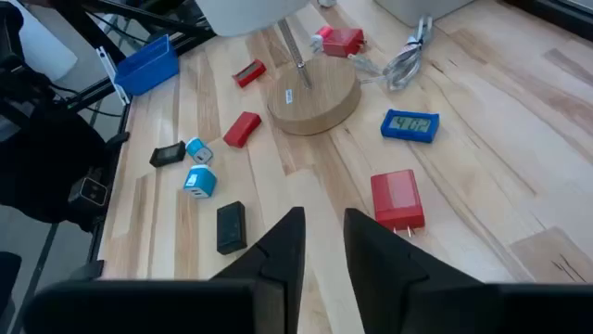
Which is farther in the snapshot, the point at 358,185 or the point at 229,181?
the point at 229,181

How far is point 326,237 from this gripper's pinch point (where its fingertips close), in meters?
0.230

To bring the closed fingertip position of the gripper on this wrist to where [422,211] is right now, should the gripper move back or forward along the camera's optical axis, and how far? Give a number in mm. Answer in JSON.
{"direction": "forward", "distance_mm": 176}

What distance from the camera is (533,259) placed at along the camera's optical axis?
0.252 meters

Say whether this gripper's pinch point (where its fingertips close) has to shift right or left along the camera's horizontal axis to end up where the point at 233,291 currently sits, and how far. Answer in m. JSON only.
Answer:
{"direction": "left", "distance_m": 0.018}

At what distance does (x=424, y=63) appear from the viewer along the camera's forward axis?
0.439 metres

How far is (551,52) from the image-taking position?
1.220 ft

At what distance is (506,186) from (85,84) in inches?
42.31

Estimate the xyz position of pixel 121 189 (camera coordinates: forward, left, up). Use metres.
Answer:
(0.518, 0.302, -0.037)

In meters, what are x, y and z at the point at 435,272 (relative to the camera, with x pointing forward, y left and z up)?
(0.062, -0.029, -0.022)

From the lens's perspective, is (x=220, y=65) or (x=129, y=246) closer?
(x=129, y=246)

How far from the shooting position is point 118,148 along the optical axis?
2.025 feet

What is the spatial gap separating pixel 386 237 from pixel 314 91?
1.244 ft

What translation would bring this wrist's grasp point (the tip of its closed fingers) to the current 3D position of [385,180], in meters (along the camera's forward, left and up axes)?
(0.207, -0.083, 0.005)

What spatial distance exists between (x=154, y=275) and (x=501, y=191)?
0.409m

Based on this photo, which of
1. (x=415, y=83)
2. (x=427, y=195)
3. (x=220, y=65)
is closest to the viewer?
(x=427, y=195)

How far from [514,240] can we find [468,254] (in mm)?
41

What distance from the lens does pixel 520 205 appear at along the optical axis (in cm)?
28.0

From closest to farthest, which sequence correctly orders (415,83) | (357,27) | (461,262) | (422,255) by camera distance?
(422,255) → (461,262) → (415,83) → (357,27)

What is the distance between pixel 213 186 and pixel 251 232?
0.357 ft

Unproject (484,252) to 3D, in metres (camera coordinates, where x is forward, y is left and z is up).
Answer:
(0.268, -0.167, -0.076)

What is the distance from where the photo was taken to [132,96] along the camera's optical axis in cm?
74.6

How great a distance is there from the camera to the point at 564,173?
0.283m

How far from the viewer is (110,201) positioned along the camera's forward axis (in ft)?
1.698

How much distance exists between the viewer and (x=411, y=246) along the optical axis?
0.075 meters

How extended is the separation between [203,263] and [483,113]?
38.0 centimetres

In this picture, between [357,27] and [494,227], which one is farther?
[357,27]
